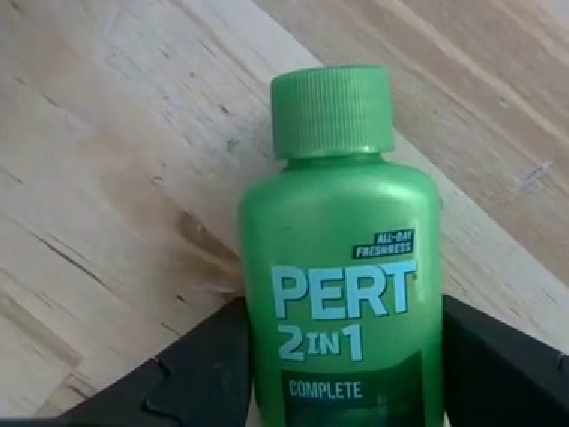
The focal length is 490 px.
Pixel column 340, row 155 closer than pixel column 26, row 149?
yep

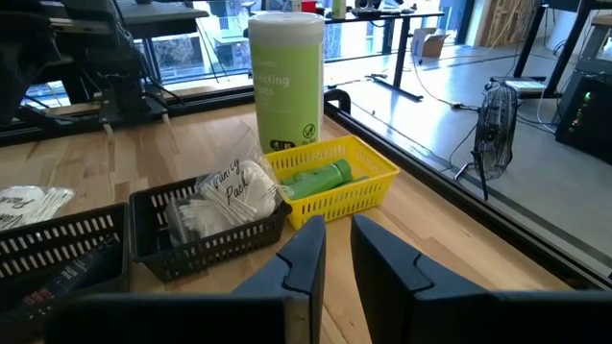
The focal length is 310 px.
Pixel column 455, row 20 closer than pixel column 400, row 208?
nope

